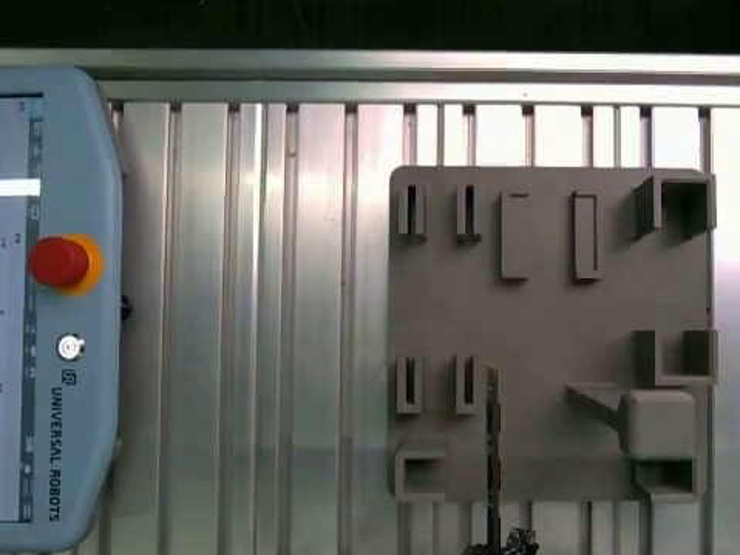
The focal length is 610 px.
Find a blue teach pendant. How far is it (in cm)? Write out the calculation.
Location: (25, 325)
Edge pixels: (43, 68), (43, 552)
Span in the image = 552 - 68 = 484 px
Physical span ≈ 29.0 cm
Distance = focal length * physical span / span in the image = 610 * 29.0 / 484 = 36.5 cm
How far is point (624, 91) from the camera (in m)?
0.41
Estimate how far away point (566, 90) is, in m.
0.41
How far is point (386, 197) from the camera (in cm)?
40.4
